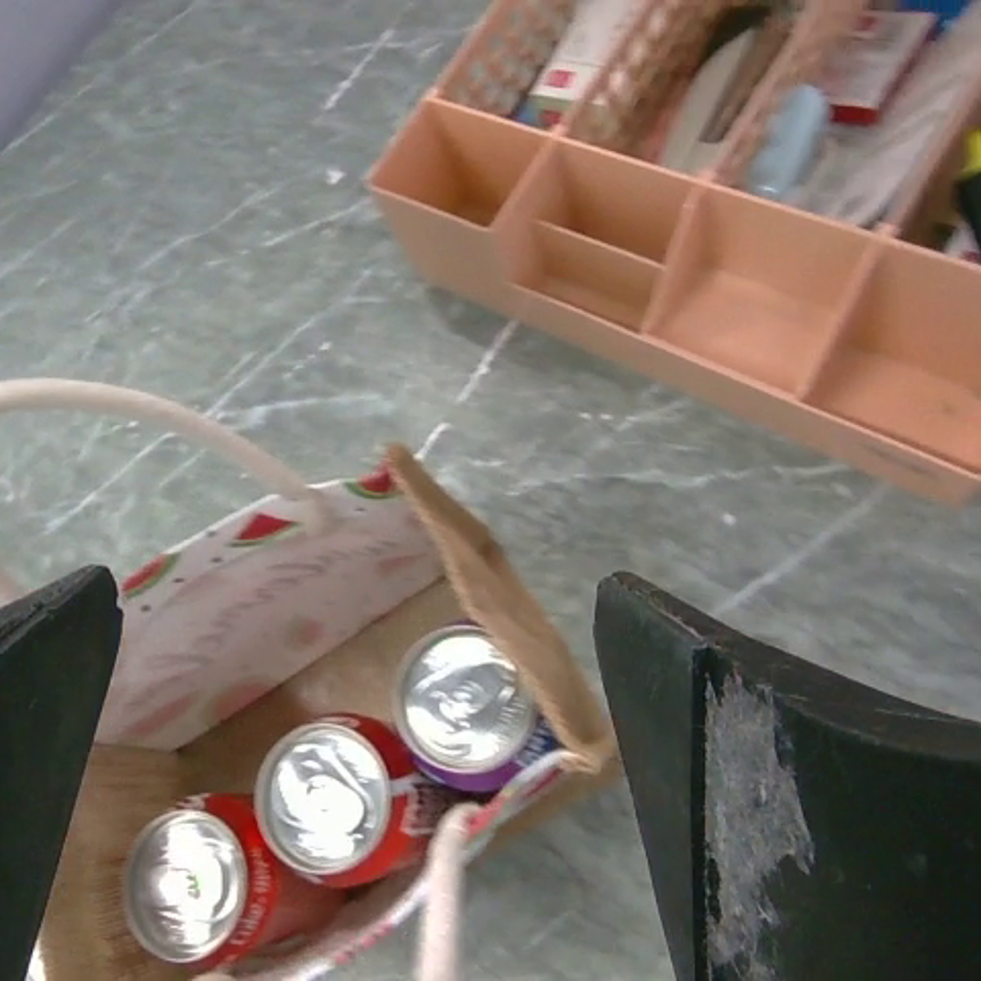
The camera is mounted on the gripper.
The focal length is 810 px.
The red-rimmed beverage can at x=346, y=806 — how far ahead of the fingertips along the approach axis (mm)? About 15 millimetres.
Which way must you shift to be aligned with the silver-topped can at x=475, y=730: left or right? My answer: right.
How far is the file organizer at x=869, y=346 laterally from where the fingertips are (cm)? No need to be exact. For the file organizer at x=869, y=346: 25 centimetres to the right.
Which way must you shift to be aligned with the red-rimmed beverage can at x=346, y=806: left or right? Looks like left.
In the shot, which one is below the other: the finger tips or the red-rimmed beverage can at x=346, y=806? In the shot, the red-rimmed beverage can at x=346, y=806 is below the finger tips.
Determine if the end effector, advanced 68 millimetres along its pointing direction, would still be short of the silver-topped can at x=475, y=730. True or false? False
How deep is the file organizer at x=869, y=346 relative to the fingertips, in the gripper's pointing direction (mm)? Around 228 millimetres to go.
